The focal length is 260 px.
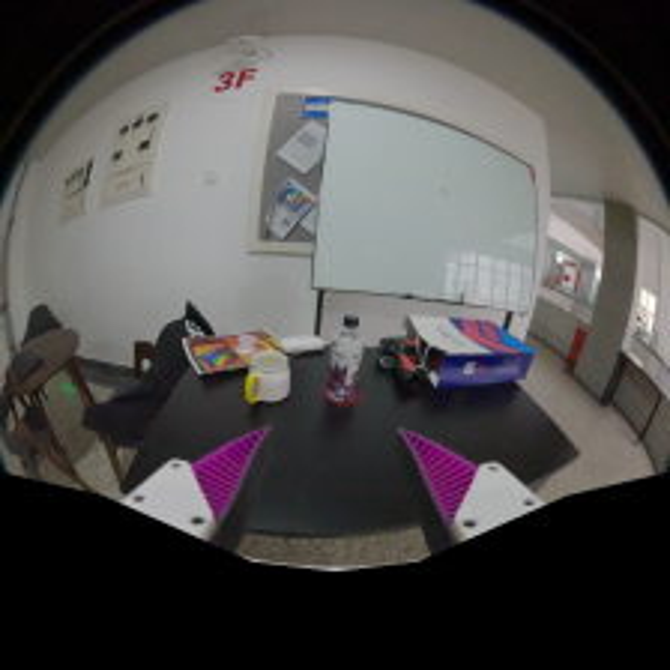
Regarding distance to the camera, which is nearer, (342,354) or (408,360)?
(342,354)

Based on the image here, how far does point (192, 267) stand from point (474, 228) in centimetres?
155.1

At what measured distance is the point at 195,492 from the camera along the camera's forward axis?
0.074 meters

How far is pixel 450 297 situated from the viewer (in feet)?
3.650

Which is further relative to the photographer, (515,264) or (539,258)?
(539,258)

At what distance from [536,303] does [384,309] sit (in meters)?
4.124

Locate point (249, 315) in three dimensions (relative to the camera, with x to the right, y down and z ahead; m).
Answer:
(-0.520, -0.113, 1.530)

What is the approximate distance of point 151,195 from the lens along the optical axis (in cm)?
114.3

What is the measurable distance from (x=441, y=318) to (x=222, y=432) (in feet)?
2.597

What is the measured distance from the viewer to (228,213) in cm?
128.5

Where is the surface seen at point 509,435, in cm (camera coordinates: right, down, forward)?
(41.3, 23.9, 48.0)

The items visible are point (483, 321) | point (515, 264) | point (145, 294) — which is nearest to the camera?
point (483, 321)

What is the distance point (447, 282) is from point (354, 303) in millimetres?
583

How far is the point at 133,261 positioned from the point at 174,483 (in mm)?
1845

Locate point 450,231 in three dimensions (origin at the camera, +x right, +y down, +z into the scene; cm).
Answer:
(51.3, -45.8, 102.8)

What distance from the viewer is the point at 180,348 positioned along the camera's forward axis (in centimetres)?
80.4

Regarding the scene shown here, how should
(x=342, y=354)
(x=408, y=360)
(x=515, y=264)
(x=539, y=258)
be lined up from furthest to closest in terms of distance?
(x=539, y=258)
(x=515, y=264)
(x=408, y=360)
(x=342, y=354)

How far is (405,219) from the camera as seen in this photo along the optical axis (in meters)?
1.001

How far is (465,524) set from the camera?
0.199 feet

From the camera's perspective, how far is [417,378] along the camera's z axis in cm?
64.9

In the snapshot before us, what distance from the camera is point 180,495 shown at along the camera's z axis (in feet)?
0.226

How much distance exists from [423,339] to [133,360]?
79.07 inches
